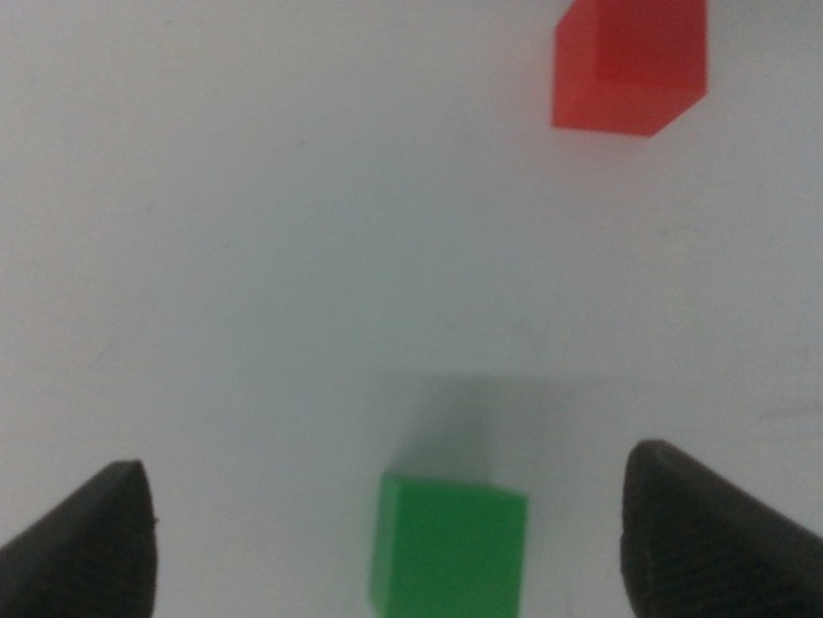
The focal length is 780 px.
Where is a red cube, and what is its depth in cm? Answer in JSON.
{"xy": [630, 66], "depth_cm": 31.7}
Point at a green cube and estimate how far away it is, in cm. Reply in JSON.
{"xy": [450, 545], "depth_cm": 29.1}
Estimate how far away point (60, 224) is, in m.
0.333
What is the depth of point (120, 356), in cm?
32.8
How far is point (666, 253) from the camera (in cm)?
36.5
